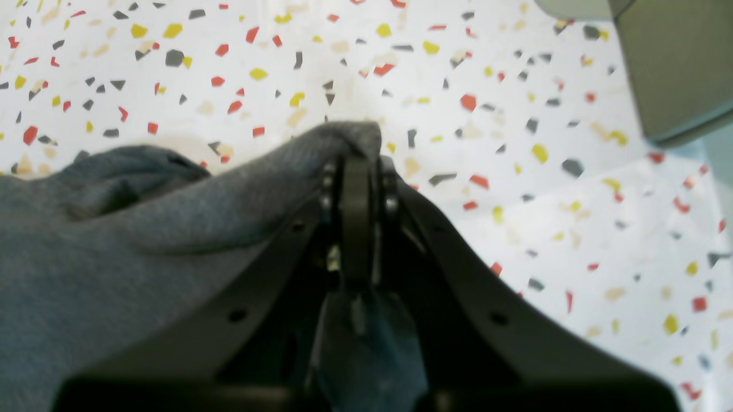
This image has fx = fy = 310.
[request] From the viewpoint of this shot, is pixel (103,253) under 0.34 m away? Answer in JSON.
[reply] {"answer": true}
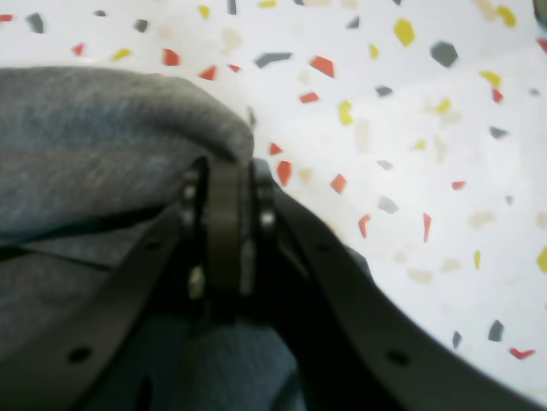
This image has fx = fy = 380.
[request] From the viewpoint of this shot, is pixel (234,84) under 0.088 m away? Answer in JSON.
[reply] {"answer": false}
